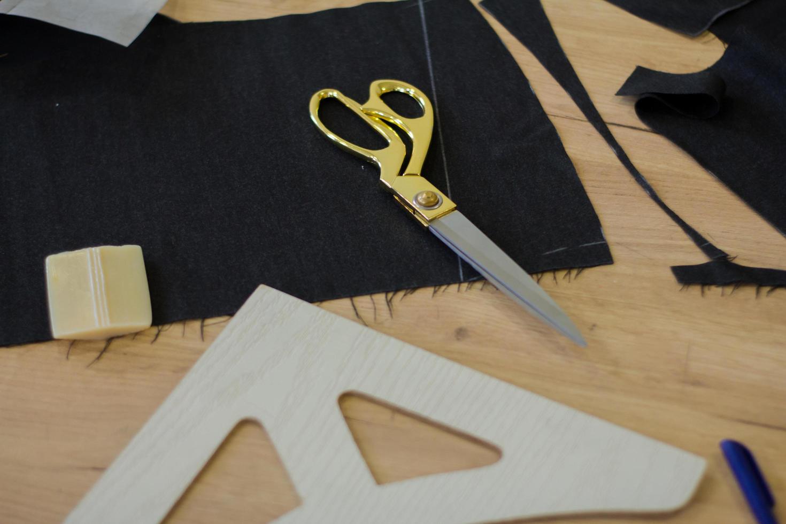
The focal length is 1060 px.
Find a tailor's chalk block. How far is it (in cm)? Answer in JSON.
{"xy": [98, 292], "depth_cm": 61.5}
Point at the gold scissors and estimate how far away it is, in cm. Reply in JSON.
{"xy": [434, 198], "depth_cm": 66.2}
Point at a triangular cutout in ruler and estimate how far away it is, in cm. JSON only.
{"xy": [409, 441], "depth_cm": 59.5}
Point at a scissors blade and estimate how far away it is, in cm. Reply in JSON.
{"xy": [502, 271], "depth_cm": 63.0}
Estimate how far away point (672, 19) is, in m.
0.83
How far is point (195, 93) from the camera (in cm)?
75.0
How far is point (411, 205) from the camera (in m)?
0.66
